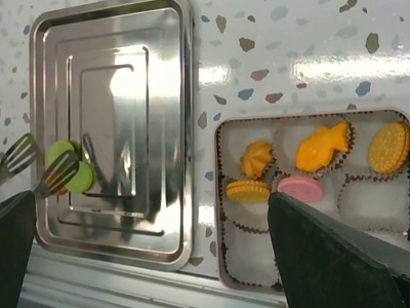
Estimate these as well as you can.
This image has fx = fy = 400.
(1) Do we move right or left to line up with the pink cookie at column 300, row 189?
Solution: Right
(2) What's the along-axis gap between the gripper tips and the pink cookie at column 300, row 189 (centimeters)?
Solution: 14.8 cm
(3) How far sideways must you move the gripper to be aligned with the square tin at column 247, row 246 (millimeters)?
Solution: Right 106 mm
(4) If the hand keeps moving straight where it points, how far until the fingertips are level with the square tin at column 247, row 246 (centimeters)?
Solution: 12.8 cm
